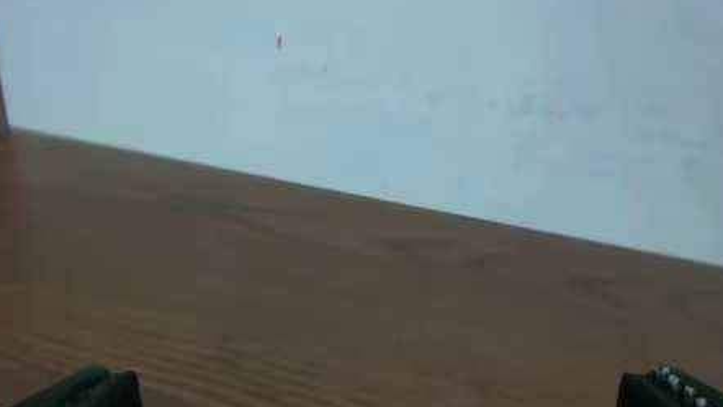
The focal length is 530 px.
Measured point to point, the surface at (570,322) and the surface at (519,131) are 22.1cm apart.
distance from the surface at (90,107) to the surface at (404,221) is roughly 41.3cm
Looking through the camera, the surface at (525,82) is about 56.5cm away.
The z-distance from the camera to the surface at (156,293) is 44.2cm.
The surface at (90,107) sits 66.9cm from the camera.
